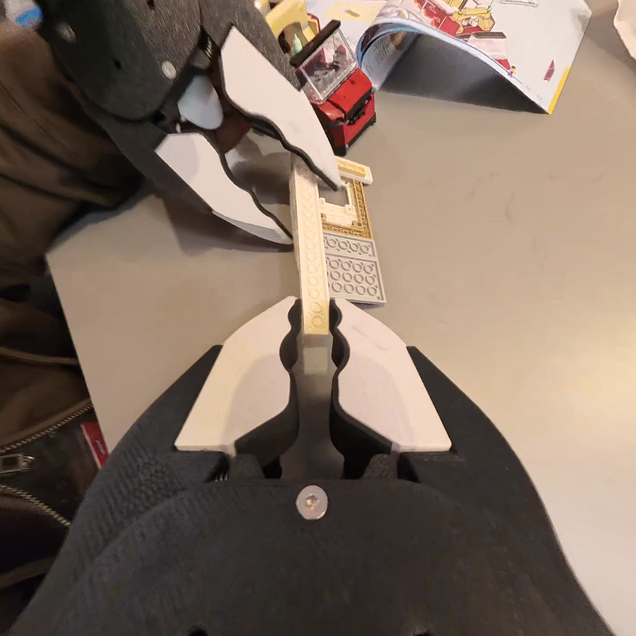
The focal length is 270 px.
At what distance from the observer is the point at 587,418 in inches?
5.20

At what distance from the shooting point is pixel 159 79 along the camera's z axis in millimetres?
134

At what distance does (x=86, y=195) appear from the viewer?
9.70 inches

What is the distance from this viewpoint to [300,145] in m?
0.161

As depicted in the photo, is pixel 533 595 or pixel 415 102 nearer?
pixel 533 595

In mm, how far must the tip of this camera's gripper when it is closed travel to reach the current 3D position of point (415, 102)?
217

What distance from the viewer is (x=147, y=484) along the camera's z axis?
2.21 inches

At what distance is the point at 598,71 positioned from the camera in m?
0.204

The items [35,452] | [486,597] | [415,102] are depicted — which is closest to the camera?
[486,597]

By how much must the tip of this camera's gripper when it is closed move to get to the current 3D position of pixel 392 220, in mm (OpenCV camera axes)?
(56, -63, 51)

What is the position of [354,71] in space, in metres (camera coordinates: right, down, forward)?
(0.027, -0.186, 0.201)

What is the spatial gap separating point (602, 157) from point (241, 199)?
0.242 m

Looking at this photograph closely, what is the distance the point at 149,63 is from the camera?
131 millimetres

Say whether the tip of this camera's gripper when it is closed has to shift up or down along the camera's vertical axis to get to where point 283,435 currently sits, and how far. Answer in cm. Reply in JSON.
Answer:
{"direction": "down", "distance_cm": 4.0}

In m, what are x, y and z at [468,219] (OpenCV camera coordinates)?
(0.104, -0.068, 0.184)

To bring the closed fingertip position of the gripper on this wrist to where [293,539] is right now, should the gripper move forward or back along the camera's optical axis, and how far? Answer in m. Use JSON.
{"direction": "back", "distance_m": 0.099}

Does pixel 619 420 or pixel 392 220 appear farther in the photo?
pixel 392 220

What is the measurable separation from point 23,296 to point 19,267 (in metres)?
0.046

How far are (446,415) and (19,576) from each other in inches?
8.02

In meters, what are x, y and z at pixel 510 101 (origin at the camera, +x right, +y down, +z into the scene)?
(0.153, -0.171, 0.211)

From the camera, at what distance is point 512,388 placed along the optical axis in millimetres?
143

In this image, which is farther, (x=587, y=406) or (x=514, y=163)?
(x=514, y=163)

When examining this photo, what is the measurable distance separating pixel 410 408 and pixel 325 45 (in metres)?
0.259

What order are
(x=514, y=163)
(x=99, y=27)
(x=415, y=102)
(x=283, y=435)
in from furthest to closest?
(x=415, y=102) → (x=514, y=163) → (x=99, y=27) → (x=283, y=435)

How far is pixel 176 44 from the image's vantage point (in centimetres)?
13.0

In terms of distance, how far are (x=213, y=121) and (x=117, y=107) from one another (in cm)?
5.4

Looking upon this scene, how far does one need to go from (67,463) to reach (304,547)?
0.729 feet
